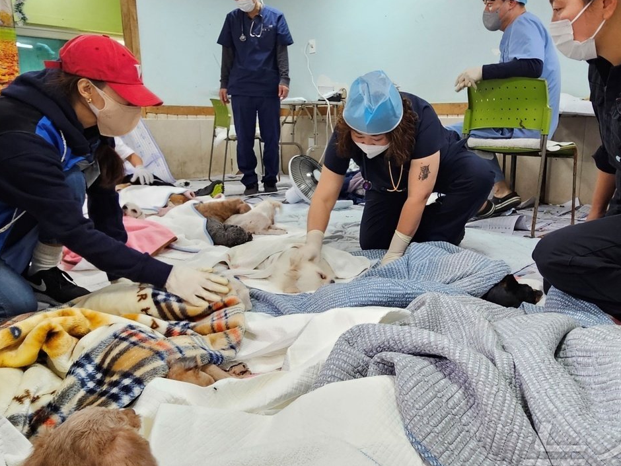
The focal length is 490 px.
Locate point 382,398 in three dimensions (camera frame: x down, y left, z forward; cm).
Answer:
(23, -10, 71)

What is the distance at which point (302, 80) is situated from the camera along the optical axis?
17.9 feet

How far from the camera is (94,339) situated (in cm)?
95

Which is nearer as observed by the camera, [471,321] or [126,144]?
[471,321]

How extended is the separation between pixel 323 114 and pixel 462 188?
342 cm

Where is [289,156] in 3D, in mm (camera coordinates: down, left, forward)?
(-903, 248, 5663)

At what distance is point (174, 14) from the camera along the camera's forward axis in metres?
5.08

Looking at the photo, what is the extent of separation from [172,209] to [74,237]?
1.38m

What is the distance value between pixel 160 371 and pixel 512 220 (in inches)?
85.0

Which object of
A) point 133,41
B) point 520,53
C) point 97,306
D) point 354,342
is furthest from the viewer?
point 133,41

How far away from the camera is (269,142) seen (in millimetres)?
3972

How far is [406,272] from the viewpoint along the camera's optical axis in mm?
1444

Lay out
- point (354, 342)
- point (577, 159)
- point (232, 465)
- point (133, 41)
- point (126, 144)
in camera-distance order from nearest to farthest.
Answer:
point (232, 465)
point (354, 342)
point (577, 159)
point (126, 144)
point (133, 41)

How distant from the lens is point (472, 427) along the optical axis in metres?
0.65

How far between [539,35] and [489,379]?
7.73ft

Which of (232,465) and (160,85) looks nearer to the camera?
(232,465)

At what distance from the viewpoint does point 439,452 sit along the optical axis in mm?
639

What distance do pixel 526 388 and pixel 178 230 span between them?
5.72 feet

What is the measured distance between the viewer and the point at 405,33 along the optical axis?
166 inches

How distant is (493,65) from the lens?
2.30 m

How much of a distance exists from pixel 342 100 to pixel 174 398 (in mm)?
3983

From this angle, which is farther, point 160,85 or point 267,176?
point 160,85

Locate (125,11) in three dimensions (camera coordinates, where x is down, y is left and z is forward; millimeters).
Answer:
(-2238, 1862, 4840)
